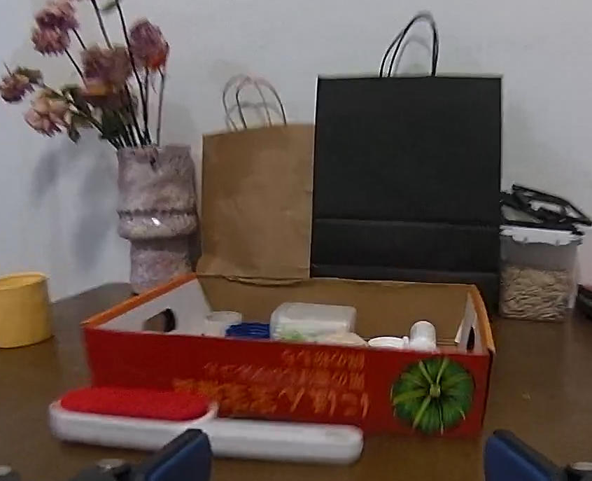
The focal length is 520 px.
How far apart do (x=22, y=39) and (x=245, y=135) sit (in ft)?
2.169

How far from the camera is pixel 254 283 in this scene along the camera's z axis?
611 millimetres

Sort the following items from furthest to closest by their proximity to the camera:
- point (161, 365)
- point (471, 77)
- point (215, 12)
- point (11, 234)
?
point (11, 234) → point (215, 12) → point (471, 77) → point (161, 365)

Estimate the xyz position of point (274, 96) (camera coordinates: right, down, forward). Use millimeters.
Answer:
(-38, -236, 831)

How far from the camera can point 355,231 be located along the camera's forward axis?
704mm

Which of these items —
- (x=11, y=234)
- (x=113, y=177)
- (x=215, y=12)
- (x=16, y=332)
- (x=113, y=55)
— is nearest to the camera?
(x=16, y=332)

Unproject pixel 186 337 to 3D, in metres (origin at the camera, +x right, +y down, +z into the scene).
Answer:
(-0.083, 0.071, 0.383)

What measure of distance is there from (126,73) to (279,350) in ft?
1.789

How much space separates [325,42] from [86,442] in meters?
0.676

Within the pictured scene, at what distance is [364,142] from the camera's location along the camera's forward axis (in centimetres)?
68.9

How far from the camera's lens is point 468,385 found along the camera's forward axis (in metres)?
0.332

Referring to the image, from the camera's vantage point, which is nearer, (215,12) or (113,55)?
(113,55)

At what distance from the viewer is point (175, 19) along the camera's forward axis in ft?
2.881

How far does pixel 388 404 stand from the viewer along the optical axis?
13.72 inches

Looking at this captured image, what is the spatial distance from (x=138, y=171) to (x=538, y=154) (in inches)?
23.92

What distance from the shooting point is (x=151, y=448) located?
1.098ft

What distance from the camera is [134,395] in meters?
0.369

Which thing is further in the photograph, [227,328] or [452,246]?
[452,246]

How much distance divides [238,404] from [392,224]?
1.243ft

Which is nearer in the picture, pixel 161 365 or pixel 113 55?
pixel 161 365

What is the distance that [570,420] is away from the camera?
14.16 inches

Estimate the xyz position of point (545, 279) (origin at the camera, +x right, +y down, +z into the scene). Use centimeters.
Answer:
(33.0, 4.5, 63.6)

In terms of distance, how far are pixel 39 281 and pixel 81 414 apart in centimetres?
31.4
